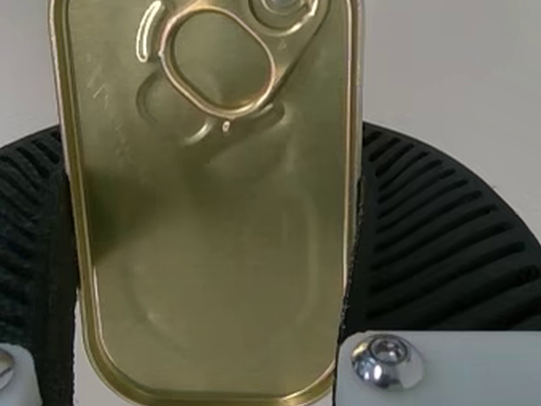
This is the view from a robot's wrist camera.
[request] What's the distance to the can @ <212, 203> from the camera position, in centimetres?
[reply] Looks like 10.7 centimetres.
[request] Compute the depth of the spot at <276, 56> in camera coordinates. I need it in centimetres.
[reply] Roughly 9.9 centimetres.
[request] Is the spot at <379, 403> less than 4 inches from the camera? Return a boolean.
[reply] true
